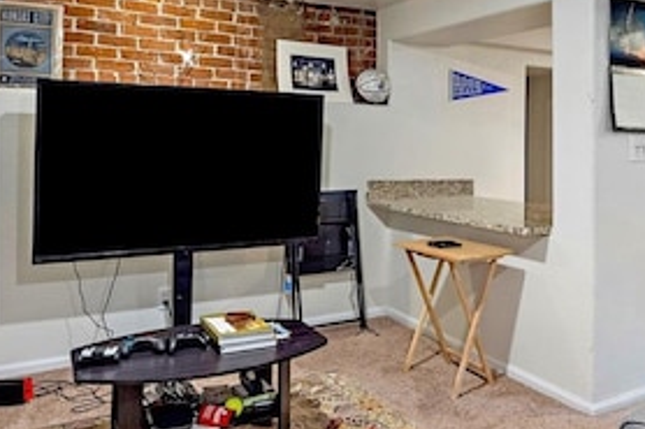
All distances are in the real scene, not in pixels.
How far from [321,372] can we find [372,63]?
223 centimetres

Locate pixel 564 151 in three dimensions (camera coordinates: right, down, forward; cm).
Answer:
(122, -33, 306)

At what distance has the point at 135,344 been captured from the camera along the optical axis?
8.23 feet

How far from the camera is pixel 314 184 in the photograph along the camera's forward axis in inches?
126

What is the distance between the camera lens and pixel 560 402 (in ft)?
10.5

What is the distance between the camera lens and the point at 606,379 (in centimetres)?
312

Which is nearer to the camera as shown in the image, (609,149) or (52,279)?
(609,149)

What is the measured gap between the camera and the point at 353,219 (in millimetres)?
4270

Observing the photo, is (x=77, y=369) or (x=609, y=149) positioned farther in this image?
(x=609, y=149)

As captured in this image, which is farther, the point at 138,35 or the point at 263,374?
the point at 138,35

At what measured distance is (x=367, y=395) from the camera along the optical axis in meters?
3.24

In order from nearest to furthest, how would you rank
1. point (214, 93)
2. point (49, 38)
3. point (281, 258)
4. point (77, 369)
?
point (77, 369), point (214, 93), point (49, 38), point (281, 258)

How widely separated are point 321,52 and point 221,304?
5.94 ft

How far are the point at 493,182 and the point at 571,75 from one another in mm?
1886

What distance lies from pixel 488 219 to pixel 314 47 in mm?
1698

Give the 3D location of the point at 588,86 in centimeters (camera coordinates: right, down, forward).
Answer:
(128, -62, 290)

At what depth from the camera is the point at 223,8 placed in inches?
155

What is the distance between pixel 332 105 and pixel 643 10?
6.48 ft

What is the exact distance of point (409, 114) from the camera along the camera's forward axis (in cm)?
445

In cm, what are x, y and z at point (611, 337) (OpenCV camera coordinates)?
(141, 58, 311)

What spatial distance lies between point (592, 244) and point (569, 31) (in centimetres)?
104

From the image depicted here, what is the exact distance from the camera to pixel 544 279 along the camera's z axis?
329 cm

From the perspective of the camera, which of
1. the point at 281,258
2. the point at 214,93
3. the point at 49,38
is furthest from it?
the point at 281,258
